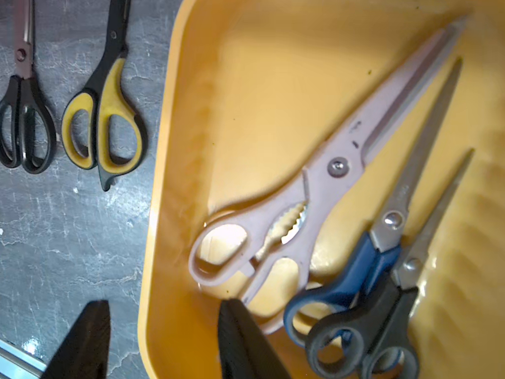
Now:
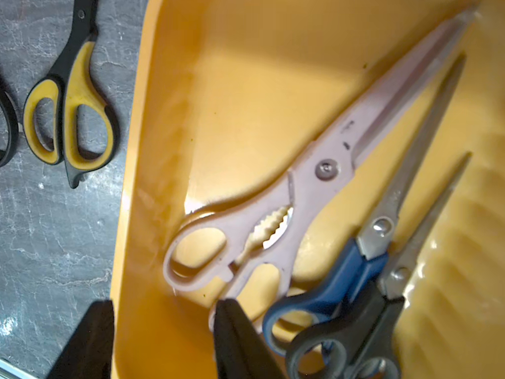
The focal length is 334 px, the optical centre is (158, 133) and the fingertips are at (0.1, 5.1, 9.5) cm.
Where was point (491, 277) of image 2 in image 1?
[500, 266]
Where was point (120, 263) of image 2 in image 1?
[149, 262]
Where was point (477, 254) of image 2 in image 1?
[485, 245]
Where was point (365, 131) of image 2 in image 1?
[372, 130]
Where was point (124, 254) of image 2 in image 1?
[153, 254]
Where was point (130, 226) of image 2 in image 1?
[159, 226]
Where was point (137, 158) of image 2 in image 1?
[165, 163]
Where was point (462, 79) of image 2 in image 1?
[460, 81]
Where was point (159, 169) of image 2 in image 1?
[183, 170]
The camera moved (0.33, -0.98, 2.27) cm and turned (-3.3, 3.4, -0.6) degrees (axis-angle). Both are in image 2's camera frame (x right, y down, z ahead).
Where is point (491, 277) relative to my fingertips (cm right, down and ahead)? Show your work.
In image 1: (500, 266)
Lens distortion: small
Corrected for the turn = (500, 266) rotated by (3.3, -3.4, 0.6) degrees = (454, 241)
Disparity in x = 454 − 491 = -37 px
Pixels from centre = 454 − 158 = 296 px
Depth = (focal length × move right − pixels from centre × move ahead) / disparity = (334 × 0.33 − 296 × 2.27) / (-37) = (110.22 − 671.92) / (-37) = -561.7 / (-37) = 15.2 cm
Right of the camera ≈ 15.2 cm
Down from the camera ≈ 6.2 cm
Offset = (right, down, depth) − fingertips = (15.2, 6.2, 15.2) − (0.1, 5.1, 9.5) = (15.1, 1.1, 5.7) cm
Between the fingers? no
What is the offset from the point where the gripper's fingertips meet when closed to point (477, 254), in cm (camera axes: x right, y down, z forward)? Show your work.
In image 1: (485, 245)
Lens distortion: small
Corrected for the turn = (485, 245) rotated by (3.3, -3.4, 0.6) degrees = (442, 222)
Disparity in x = 442 − 477 = -35 px
Pixels from centre = 442 − 158 = 284 px
Depth = (focal length × move right − pixels from centre × move ahead) / disparity = (334 × 0.33 − 284 × 2.27) / (-35) = (110.22 − 644.68) / (-35) = -534.46 / (-35) = 15.3 cm
Right of the camera ≈ 14.7 cm
Down from the camera ≈ 5.2 cm
Offset = (right, down, depth) − fingertips = (14.7, 5.2, 15.3) − (0.1, 5.1, 9.5) = (14.6, 0.1, 5.8) cm
Between the fingers? no
